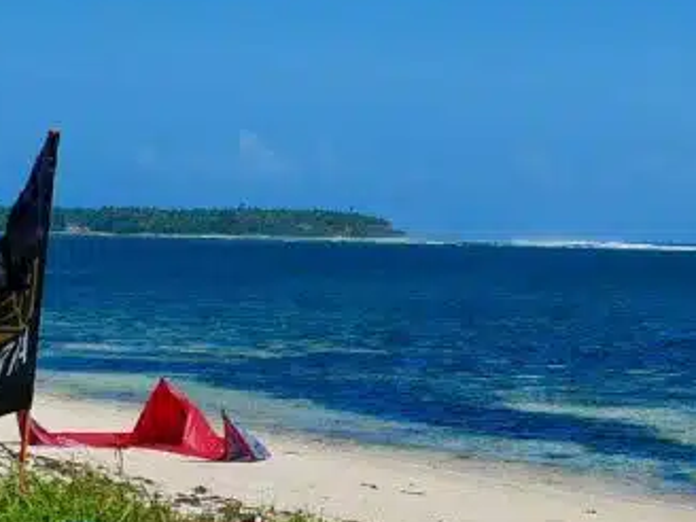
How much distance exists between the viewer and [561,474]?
27648 millimetres

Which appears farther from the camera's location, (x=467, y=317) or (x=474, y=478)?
(x=467, y=317)

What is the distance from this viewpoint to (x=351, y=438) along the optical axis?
32485 millimetres

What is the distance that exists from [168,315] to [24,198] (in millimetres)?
65017

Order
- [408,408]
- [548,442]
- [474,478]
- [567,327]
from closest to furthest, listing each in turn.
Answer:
[474,478], [548,442], [408,408], [567,327]

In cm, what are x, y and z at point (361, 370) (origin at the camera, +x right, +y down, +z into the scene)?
(42, 303, 4773)

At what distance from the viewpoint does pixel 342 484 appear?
2510cm

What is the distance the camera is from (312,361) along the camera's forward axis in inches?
1991

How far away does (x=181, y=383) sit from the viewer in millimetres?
43732

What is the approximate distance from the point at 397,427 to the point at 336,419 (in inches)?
72.4

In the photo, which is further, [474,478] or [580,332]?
[580,332]

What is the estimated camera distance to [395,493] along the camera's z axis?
24.5 metres

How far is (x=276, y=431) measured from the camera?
33.1 metres

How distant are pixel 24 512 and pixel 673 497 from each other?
1320 centimetres

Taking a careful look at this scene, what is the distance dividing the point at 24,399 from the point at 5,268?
3.82 ft

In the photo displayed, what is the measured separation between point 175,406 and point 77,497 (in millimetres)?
8035

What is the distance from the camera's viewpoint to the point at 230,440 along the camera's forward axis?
22.9 metres

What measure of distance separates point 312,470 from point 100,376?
1907 centimetres

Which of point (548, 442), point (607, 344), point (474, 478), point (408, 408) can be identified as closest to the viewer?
point (474, 478)

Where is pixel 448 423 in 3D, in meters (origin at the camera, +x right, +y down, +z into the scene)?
(2.08, 3.35, 35.17)

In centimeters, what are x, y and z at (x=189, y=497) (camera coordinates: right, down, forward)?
(-199, 306, 2261)

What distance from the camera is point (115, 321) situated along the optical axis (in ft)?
235

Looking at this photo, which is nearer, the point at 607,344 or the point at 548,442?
the point at 548,442
